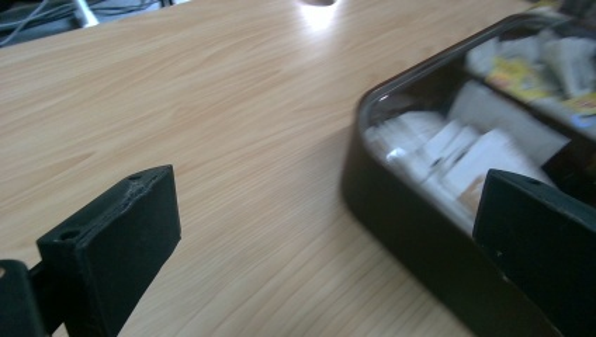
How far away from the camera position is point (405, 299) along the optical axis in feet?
0.559

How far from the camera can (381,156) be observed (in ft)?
0.502

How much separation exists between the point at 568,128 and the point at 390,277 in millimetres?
145

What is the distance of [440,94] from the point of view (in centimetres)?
23.3

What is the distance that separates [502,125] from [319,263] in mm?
150

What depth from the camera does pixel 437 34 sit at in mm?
359

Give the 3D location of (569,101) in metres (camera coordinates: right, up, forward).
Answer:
(0.202, 0.050, 0.225)

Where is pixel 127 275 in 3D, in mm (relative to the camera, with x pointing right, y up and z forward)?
(-38, -24, 67)

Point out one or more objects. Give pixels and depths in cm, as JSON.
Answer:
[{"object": "white packets", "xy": [449, 150], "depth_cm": 20.2}]

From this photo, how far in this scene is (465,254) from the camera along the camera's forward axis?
0.444 ft

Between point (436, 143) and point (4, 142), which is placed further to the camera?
point (4, 142)

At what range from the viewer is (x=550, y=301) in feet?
0.226

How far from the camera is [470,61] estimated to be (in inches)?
8.85

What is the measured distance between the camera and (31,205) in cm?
19.8

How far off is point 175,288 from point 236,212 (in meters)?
0.057

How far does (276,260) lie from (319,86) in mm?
174

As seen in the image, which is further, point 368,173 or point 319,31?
point 319,31

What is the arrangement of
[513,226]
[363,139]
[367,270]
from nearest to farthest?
1. [513,226]
2. [363,139]
3. [367,270]
